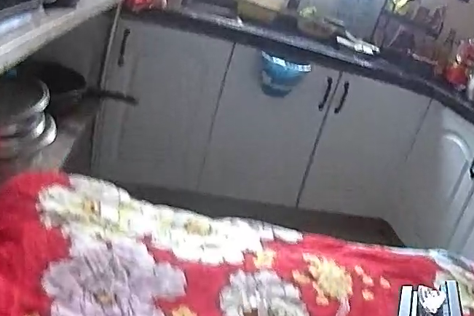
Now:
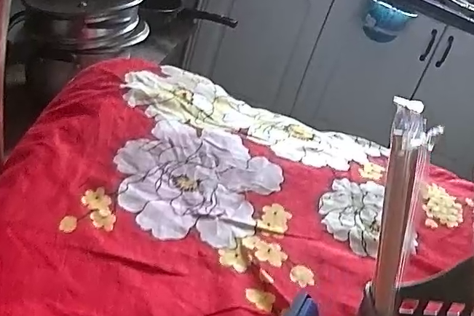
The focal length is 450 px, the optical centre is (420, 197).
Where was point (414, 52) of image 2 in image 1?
[312, 102]
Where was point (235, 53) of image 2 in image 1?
[141, 126]
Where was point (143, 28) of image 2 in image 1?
[51, 126]
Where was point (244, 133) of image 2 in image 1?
[148, 239]
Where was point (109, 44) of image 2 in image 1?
[22, 150]
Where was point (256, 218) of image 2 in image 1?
out of view
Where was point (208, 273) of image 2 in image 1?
out of view
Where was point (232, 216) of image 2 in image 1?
out of view
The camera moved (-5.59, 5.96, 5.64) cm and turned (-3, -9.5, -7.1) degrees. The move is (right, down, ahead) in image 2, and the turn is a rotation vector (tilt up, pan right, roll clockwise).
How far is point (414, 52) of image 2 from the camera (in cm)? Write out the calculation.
In image 1: (312, 102)
Lens distortion: too large to triangulate
Depth ≈ 154.5 cm
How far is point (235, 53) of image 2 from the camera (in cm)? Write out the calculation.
In image 1: (141, 126)
Lens distortion: too large to triangulate
Depth ≈ 138.7 cm
